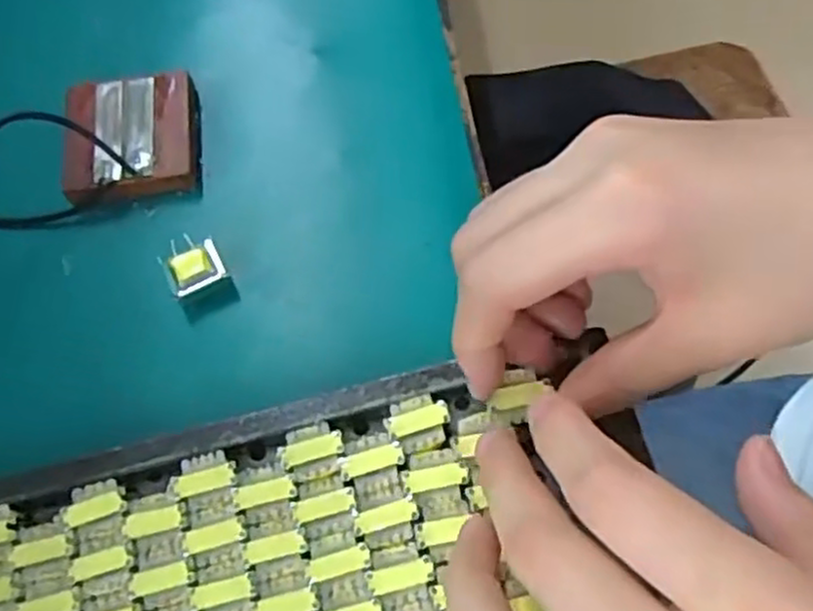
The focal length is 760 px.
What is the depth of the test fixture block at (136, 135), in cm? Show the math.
Edge pixels: (64, 139), (201, 139)
Real span ≈ 5.3 cm
Apparent span = 201 - 64 = 137 px
Depth = focal length · real span / apparent span = 760 · 5.3 / 137 = 29.4 cm
